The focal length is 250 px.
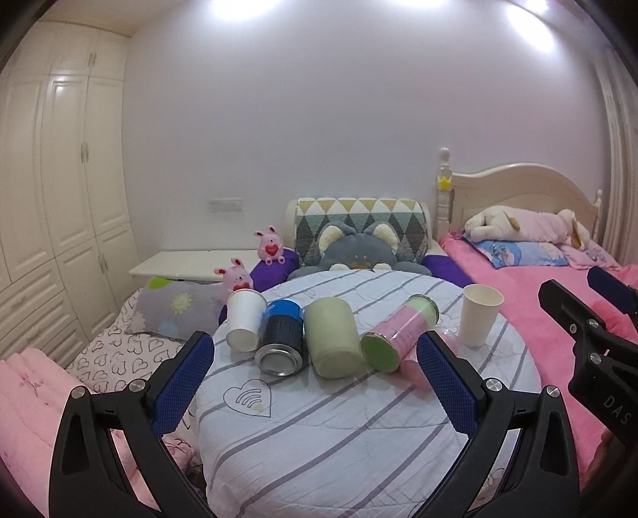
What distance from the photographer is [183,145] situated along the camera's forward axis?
1.276m

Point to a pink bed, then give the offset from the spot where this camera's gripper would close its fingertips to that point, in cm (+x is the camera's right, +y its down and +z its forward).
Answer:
(518,299), offset (74.0, 9.7, 51.7)

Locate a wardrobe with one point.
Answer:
(60, 199)

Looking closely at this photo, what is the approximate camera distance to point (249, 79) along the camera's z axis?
1.072m

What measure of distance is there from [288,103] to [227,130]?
390 millimetres

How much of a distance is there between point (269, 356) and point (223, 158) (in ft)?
4.348

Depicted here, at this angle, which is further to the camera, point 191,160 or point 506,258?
point 191,160

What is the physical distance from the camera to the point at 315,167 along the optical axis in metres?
1.251

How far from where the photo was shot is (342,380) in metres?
0.297

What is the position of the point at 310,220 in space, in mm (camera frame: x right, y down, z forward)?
(-17, -205, 1189)

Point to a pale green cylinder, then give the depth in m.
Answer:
[334,337], 0.297 m

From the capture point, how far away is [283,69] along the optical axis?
103.3cm

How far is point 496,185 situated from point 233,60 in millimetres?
1709

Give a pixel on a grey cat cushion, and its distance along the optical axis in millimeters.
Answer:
[359, 250], 1035 millimeters

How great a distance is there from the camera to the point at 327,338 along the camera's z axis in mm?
297

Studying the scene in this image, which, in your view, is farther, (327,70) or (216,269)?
(327,70)

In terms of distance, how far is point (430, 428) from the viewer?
0.681ft

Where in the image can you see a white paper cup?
(244,321)

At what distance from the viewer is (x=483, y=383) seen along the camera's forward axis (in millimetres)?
64

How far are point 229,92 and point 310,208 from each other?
86.5 cm

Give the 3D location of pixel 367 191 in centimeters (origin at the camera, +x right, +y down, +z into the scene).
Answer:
(29.3, -38.4, 126.6)

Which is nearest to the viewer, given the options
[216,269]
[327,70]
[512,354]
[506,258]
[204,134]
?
[512,354]

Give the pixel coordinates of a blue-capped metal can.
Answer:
(281,337)
